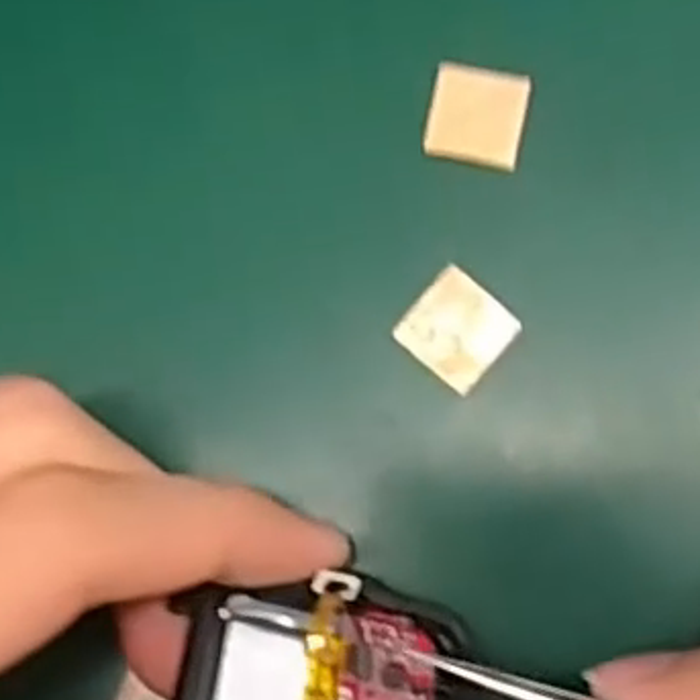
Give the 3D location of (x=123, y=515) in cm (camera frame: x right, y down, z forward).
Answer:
(-2.9, 2.1, 15.2)

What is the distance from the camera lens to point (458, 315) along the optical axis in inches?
7.67

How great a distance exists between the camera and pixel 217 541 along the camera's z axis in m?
0.162

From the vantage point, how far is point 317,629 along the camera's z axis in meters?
0.178

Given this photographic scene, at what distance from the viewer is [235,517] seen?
0.541 feet

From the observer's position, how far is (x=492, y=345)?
0.194 meters

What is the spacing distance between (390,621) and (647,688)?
4.2 cm

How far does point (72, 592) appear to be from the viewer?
146mm

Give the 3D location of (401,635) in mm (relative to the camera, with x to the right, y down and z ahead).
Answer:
(8, 44, 182)

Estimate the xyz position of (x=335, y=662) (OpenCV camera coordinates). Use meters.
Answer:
(-0.002, 0.047, 0.177)

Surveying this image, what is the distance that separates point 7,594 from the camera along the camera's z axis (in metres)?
0.140

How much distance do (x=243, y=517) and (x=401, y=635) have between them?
0.035 m

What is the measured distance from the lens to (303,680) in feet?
0.570

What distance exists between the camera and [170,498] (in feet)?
0.519
